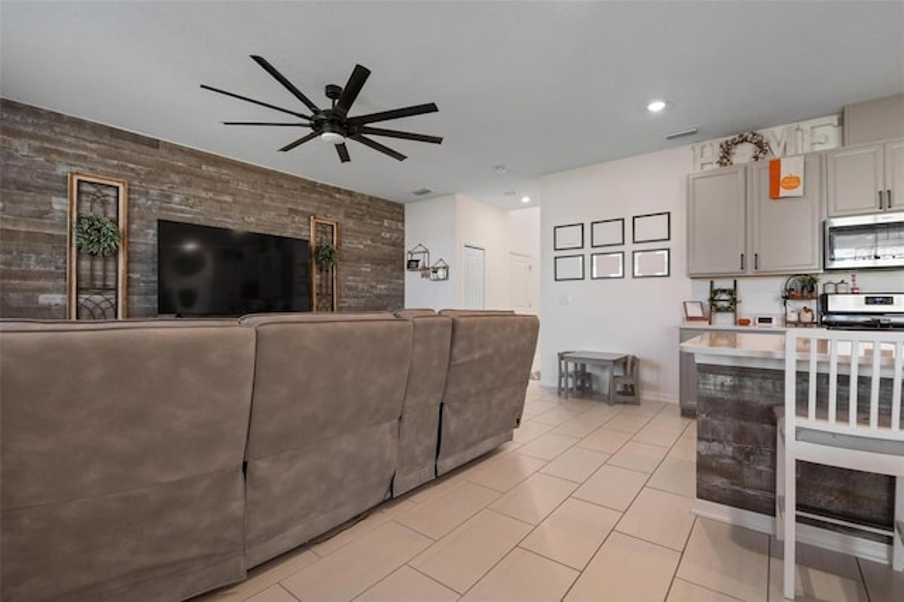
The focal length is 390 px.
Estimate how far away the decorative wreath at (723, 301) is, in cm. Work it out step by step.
Edges: (708, 300), (737, 300)
True size ≈ 29.2 cm
Size in pixels = 737 - 708 = 29 px
Depth = focal length × true size / size in pixels = 390 × 29.2 / 29 = 392.7 cm
